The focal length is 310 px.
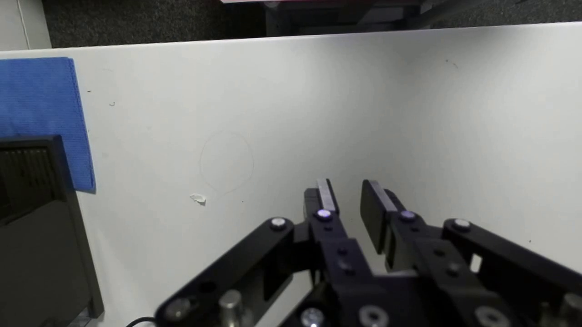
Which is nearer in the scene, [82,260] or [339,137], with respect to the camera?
[339,137]

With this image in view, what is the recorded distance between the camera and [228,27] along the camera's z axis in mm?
1097

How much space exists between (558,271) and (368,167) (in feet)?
1.177

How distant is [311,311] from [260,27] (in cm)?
114.0

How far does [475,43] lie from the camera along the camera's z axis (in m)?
0.397

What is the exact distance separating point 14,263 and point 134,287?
0.189 meters

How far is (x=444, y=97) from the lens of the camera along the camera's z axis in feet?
1.366

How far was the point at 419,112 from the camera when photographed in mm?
423

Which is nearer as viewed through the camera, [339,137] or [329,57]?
[329,57]

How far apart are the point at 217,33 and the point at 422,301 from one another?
1.170 m

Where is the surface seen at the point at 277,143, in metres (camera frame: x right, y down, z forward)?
(-0.013, -0.028, 0.448)

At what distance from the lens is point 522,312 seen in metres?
0.096

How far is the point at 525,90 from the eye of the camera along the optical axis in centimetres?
40.8

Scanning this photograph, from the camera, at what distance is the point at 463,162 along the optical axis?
0.437 meters

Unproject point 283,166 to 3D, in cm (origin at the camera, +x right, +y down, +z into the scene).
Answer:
(-0.3, 0.6, 45.7)

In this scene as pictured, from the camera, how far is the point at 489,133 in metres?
0.425

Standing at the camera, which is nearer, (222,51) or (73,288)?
(222,51)

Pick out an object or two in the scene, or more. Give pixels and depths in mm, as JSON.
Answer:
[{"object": "worktop", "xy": [291, 114], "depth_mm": 436}, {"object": "blue cloth", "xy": [41, 96], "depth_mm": 453}]
